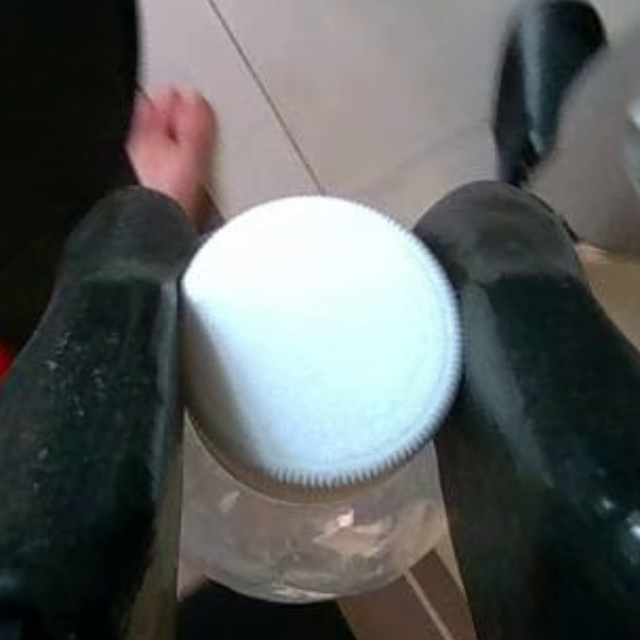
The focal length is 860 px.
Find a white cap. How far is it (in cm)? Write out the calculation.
Location: (323, 323)
Endpoints: (321, 198), (321, 497)
Apparent size = 497 - 198 = 299 px
True size: about 2.8 cm
Depth = focal length * true size / apparent size = 860 * 2.8 / 299 = 8.1 cm
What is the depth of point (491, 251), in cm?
8.3
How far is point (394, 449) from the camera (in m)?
0.076
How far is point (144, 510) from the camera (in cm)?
5.7
